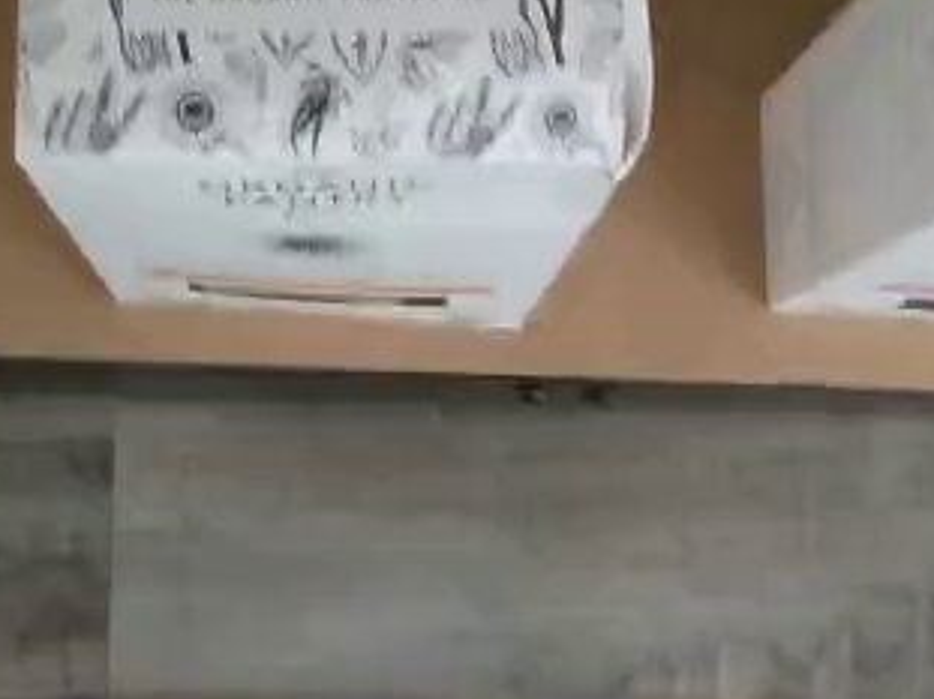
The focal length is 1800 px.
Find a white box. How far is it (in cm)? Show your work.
Position in the image: (313, 94)
Opposite edges: (21, 76), (651, 106)
Size in the image = sqrt((651 - 21)**2 + (106 - 76)**2) = 631 px
Actual size ~ 12.3 cm
Depth = focal length * actual size / size in the image = 1800 * 12.3 / 631 = 35.1 cm
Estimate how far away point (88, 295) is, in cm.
53.1
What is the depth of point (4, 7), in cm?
54.6
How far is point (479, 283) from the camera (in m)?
0.457
